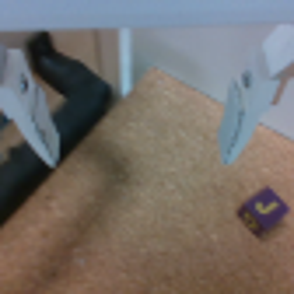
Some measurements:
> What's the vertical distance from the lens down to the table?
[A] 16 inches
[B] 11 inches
A
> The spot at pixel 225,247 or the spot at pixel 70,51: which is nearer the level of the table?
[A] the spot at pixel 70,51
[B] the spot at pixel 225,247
B
